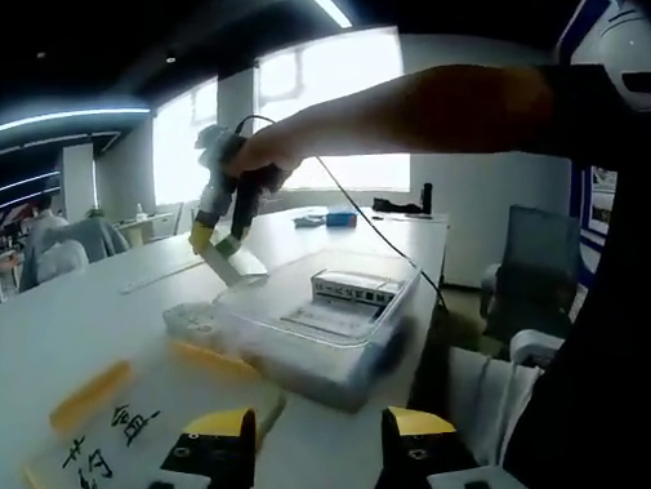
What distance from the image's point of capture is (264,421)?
6.80 inches

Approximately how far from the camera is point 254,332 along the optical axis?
0.882ft

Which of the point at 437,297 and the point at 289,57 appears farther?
the point at 289,57

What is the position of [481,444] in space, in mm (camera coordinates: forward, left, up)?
(241, -210, -252)

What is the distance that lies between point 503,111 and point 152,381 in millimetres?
424

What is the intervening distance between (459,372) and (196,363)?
0.388m

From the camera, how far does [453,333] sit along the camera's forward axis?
5.134 ft

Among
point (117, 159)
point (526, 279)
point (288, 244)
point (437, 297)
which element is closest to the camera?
point (437, 297)

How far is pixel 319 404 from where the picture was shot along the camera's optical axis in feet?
0.655

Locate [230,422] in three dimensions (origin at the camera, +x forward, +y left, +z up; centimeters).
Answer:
(8.3, 3.7, -6.6)

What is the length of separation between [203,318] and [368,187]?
236.2 centimetres

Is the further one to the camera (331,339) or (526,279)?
(526,279)

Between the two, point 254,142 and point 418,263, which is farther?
point 418,263

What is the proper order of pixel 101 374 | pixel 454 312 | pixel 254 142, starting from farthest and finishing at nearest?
1. pixel 454 312
2. pixel 254 142
3. pixel 101 374

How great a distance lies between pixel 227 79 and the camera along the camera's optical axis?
9.633 feet

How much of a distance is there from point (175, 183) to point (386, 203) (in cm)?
335.5

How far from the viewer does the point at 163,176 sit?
12.500 ft

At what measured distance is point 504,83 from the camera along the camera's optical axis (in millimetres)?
186

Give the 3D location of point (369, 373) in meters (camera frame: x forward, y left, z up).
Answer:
(0.237, -0.043, -0.122)

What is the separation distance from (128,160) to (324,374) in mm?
5718

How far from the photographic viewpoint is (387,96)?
244mm

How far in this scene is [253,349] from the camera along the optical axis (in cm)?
24.0

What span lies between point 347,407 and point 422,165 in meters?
2.335
